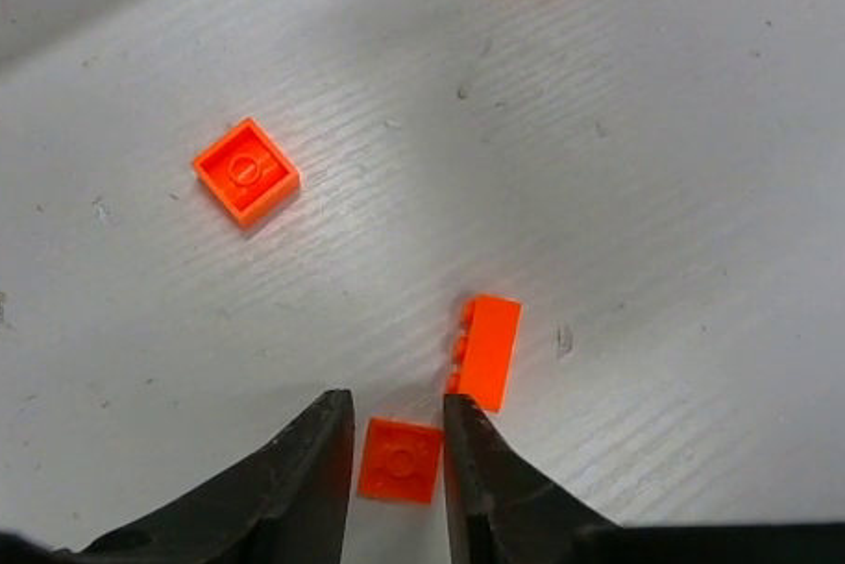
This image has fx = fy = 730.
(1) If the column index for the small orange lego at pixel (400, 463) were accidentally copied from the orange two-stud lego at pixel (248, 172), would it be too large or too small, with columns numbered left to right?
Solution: Too small.
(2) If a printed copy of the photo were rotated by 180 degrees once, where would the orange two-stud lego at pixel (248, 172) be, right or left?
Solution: Right.
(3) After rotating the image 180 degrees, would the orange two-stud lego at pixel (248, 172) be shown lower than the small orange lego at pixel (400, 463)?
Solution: Yes.
